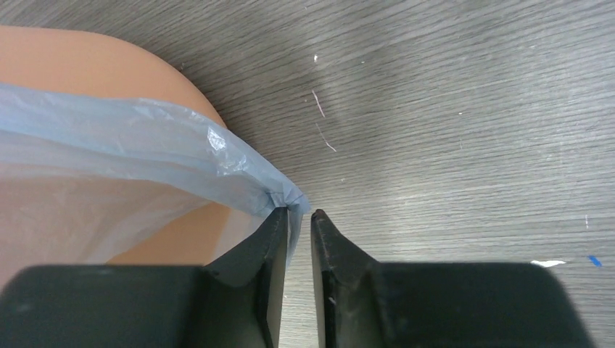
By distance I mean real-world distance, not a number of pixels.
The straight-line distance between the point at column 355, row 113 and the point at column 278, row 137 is 0.052 m.
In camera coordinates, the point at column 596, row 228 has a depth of 0.153 m.
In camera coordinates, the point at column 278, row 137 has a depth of 0.201 m.
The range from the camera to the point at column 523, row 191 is 0.159 m.
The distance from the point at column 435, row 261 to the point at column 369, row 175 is 0.067 m.
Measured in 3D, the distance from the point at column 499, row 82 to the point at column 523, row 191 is 0.058 m.
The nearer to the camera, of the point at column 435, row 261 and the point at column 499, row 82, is the point at column 499, row 82.
